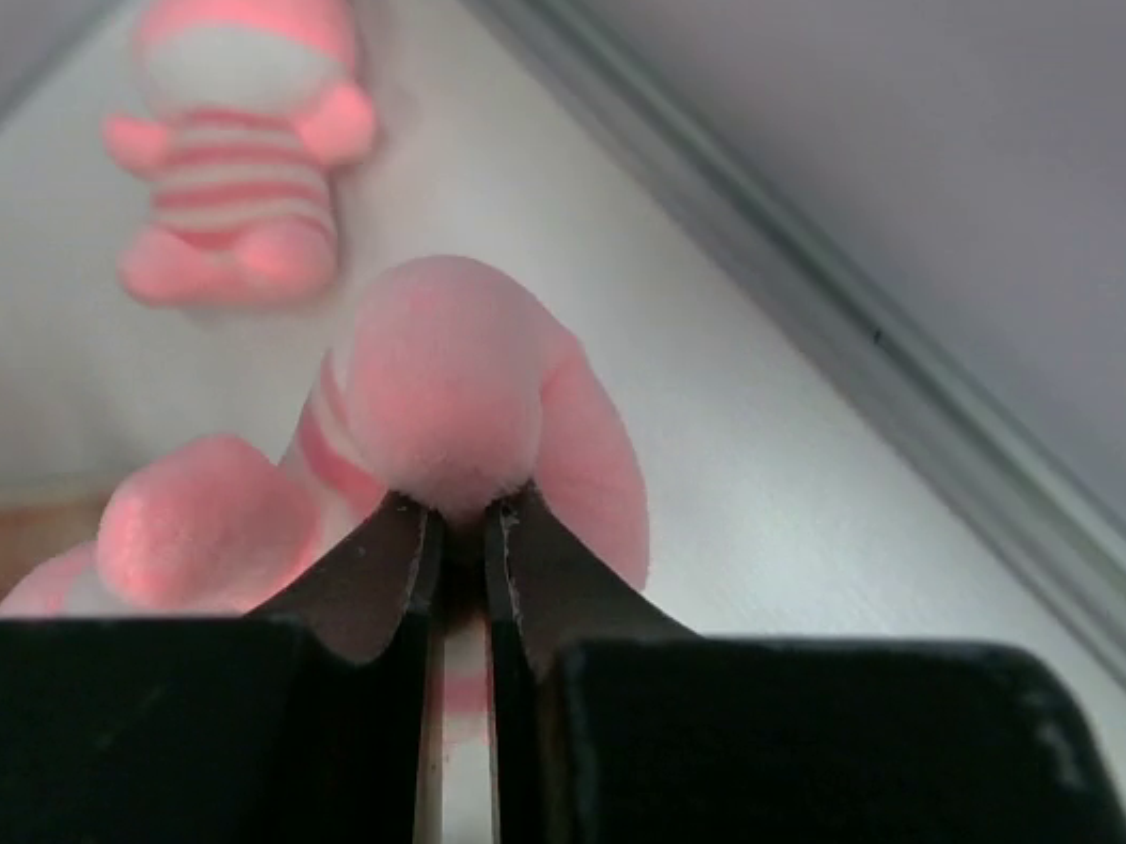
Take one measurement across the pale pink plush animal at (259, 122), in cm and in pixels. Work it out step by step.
Real size ≈ 12.1 cm
Endpoints: (105, 126), (374, 120)
Size in pixels = √((374 − 105)² + (126 − 120)²) = 269 px
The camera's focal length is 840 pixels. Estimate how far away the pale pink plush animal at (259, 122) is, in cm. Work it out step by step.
Distance from the camera = focal length × real size / size in pixels = 840 × 12.1 / 269 = 37.8 cm
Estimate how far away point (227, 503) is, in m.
0.13
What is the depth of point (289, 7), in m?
0.35
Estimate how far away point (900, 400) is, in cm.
34.1
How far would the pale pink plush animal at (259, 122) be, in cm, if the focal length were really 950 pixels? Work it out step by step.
Distance from the camera = focal length × real size / size in pixels = 950 × 12.1 / 269 = 42.7 cm
